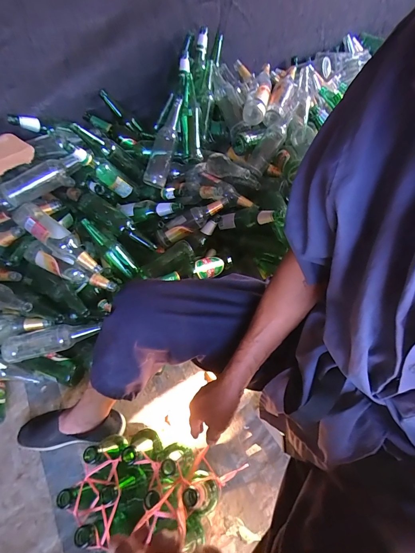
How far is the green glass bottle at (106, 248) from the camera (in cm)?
83.3
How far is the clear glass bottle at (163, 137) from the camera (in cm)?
87.8
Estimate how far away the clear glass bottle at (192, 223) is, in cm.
90.9
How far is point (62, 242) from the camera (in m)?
0.741
